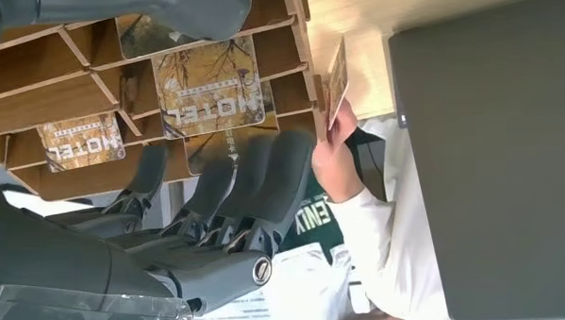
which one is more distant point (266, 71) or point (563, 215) Point (563, 215) is farther.
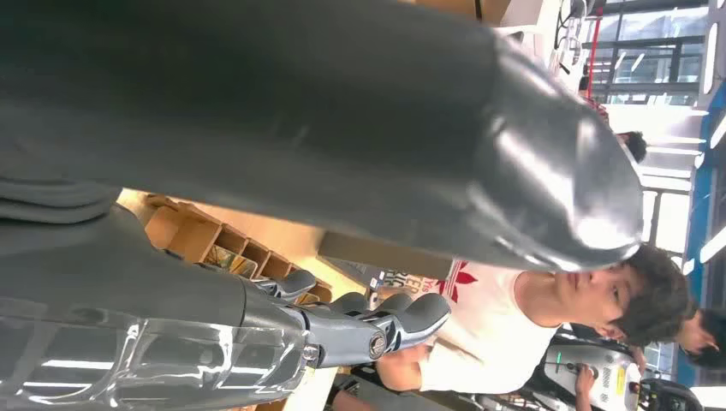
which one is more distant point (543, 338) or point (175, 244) Point (543, 338) is farther.
